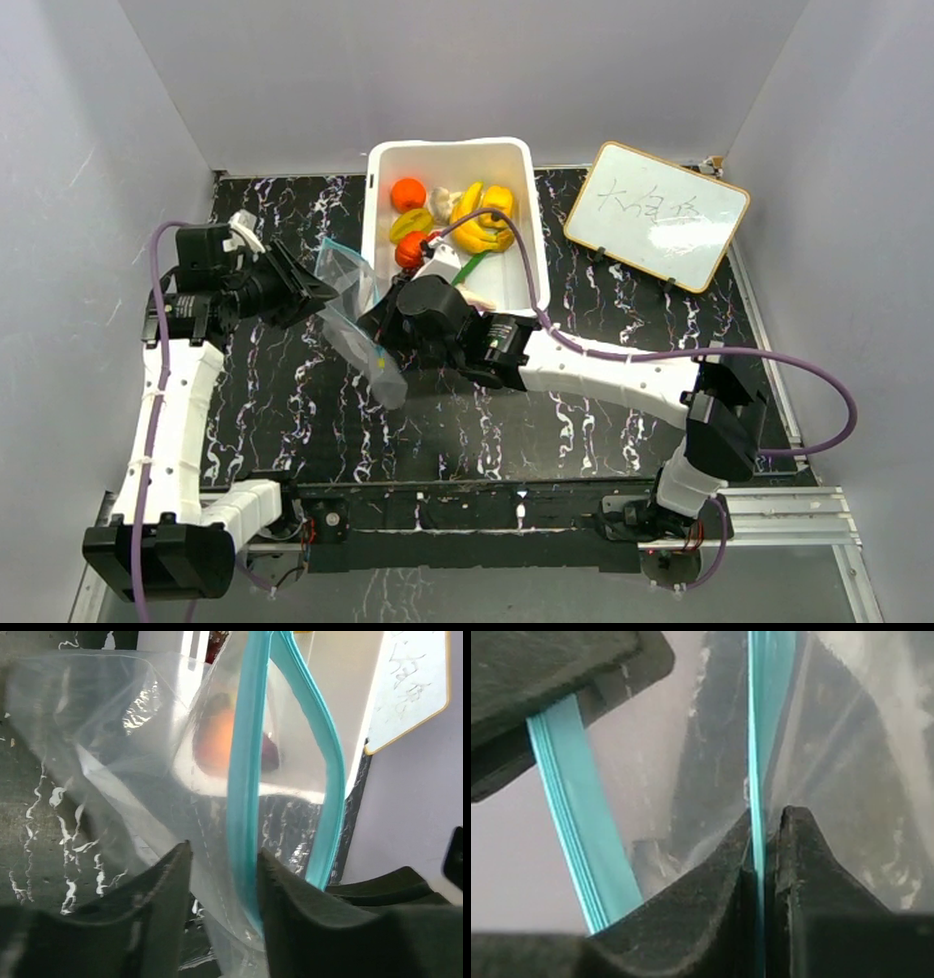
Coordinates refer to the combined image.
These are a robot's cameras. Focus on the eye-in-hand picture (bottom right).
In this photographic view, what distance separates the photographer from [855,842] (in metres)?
0.33

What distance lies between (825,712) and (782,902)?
0.26m

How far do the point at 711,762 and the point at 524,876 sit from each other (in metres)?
0.20

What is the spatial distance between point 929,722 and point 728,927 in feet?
0.88

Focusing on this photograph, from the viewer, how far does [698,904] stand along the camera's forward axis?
3.58 inches

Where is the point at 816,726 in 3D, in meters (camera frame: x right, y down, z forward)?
(0.057, -0.039, 0.333)

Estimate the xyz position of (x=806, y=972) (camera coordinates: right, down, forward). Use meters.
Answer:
(0.005, 0.008, 0.033)

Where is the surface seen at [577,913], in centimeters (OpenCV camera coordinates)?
(-11.3, 10.1, 67.1)

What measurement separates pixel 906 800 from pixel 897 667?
2.62 inches

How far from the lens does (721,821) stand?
55.7 centimetres

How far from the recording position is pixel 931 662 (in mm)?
319

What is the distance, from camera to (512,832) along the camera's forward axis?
23.88 inches

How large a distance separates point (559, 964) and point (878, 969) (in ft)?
0.05

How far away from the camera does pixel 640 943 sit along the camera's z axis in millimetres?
78

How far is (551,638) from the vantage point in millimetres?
149

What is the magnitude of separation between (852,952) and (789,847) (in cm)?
8.0

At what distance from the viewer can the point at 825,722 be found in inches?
13.07

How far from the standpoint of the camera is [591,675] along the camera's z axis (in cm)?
15.1
